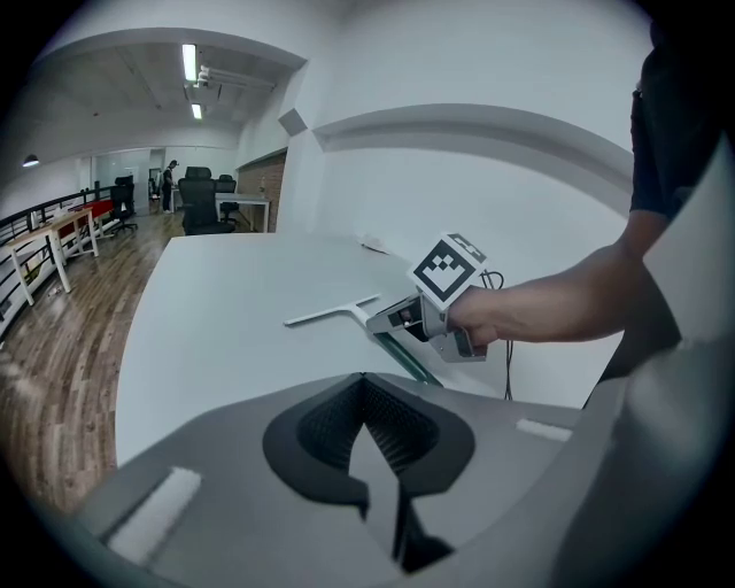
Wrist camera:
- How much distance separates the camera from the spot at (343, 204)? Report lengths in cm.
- 116.1 cm.
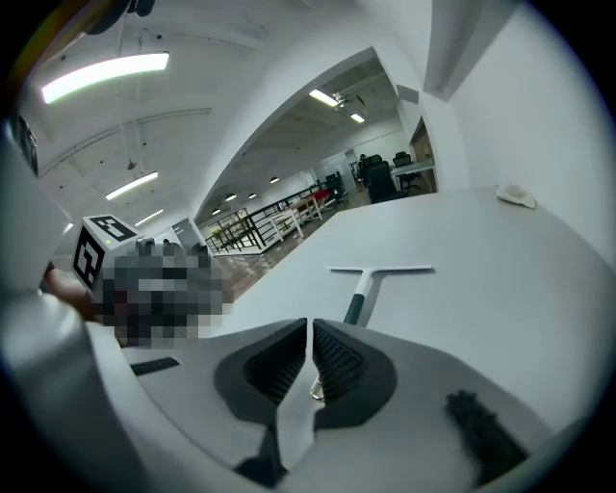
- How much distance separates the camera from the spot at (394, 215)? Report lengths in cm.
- 56.4 cm.
